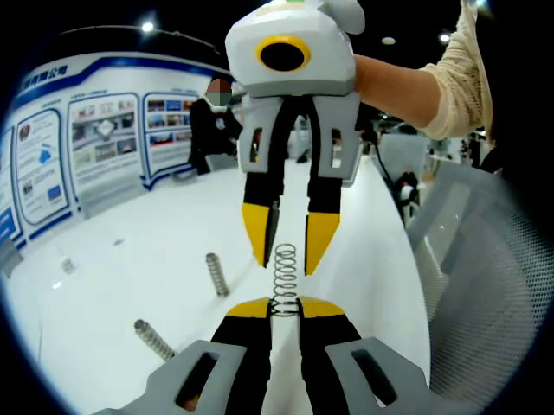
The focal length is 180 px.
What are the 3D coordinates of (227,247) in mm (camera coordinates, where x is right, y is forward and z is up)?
(-89, 300, -62)

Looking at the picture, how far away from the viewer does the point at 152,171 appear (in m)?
1.79

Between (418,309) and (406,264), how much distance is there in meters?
0.09

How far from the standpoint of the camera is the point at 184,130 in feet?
6.91

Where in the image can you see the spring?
[285, 275]

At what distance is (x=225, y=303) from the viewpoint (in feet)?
0.60

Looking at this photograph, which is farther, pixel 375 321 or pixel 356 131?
pixel 375 321

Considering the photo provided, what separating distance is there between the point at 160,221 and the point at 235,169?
36.59 inches

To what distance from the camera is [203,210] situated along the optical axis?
49.3 cm

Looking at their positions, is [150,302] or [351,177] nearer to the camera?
[351,177]

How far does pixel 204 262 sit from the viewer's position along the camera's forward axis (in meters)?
0.26

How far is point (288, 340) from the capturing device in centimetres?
13.8

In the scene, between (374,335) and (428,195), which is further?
(428,195)

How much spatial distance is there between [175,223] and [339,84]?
0.46 m

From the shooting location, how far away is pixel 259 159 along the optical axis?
0.12 meters

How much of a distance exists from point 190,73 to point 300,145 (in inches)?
79.35

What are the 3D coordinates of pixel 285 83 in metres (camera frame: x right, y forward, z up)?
(0.003, 0.094, 0.079)

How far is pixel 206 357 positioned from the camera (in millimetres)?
46
